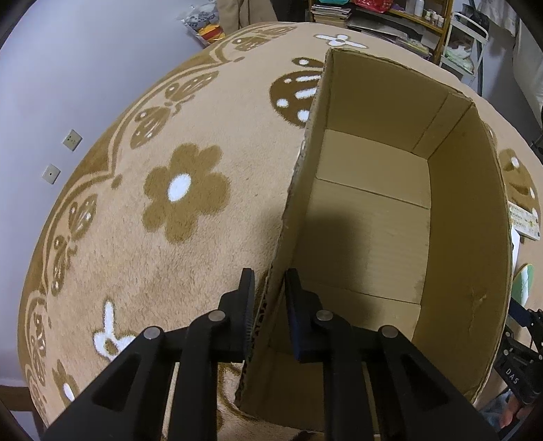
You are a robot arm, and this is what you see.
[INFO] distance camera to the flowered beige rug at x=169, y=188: 22 cm
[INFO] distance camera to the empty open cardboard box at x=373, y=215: 19 cm
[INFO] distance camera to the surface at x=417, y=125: 16 cm
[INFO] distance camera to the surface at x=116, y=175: 25 cm
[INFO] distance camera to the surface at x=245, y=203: 20 cm
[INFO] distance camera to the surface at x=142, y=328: 17 cm
